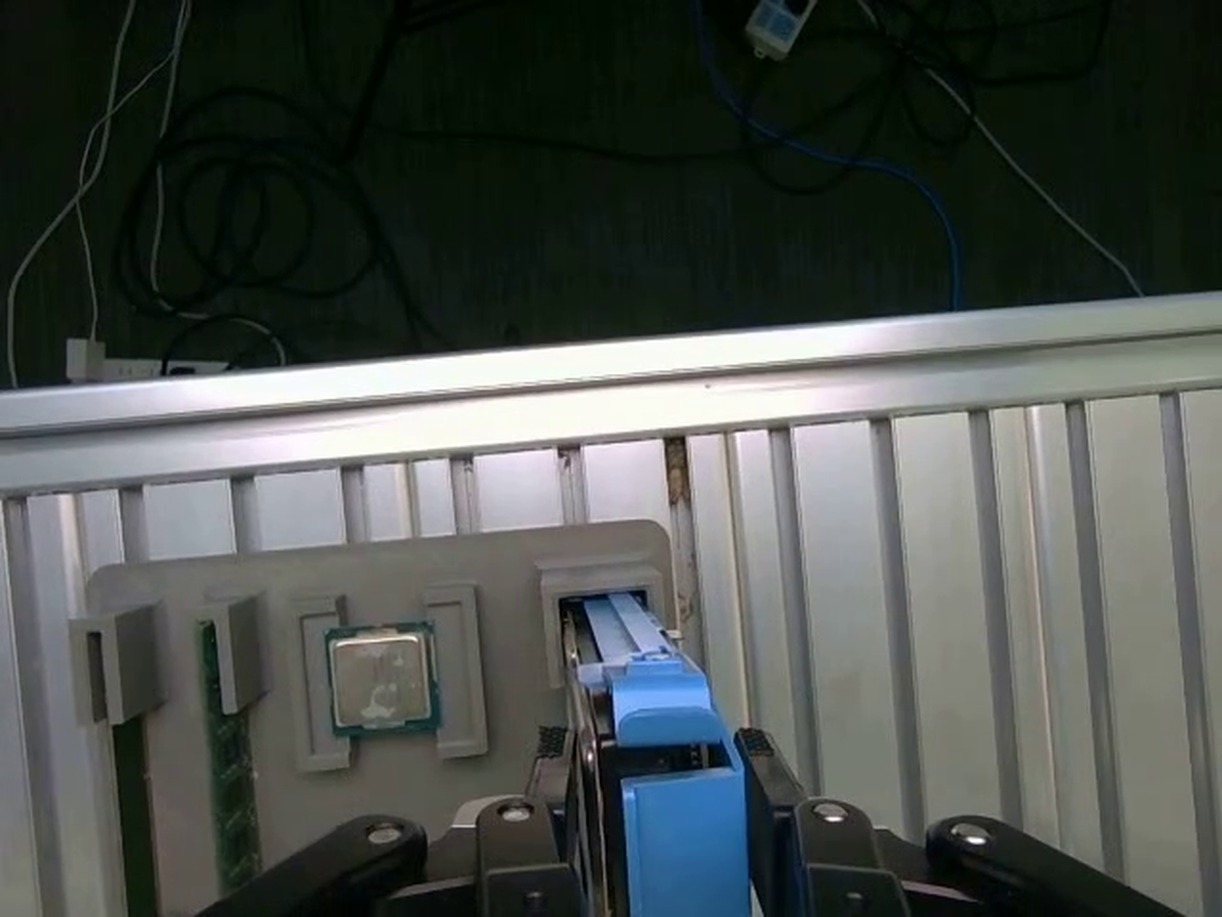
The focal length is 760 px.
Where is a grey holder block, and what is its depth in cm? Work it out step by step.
Pixel: (117, 679)
Opposite edges: (112, 611), (122, 722)
Span in the image = √((122 - 112)² + (722 - 611)²) = 111 px
Actual span ≈ 3.5 cm
Distance = focal length × actual span / span in the image = 760 × 3.5 / 111 = 24.0 cm
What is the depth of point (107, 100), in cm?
108.2
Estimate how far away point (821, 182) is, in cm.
113.5
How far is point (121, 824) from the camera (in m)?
0.250
